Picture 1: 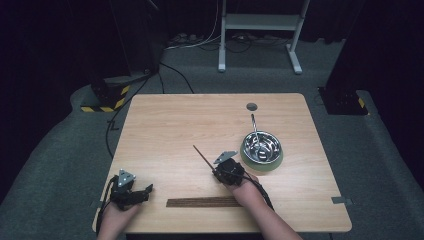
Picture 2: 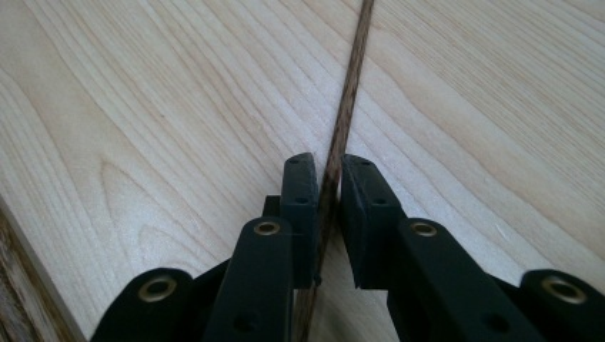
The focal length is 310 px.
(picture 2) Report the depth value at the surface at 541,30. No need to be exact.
14 cm
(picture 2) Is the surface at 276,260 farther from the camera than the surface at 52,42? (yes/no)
no
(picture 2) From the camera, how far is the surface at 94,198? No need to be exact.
11 cm
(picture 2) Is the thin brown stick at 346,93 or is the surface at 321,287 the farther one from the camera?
the thin brown stick at 346,93
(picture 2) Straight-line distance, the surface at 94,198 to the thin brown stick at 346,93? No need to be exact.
10 cm
